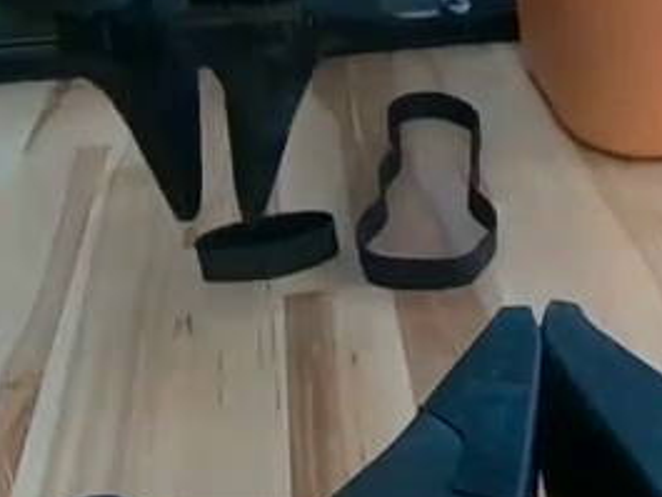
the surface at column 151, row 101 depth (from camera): 31.9 cm
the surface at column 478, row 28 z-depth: 51.1 cm
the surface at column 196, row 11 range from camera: 29.1 cm
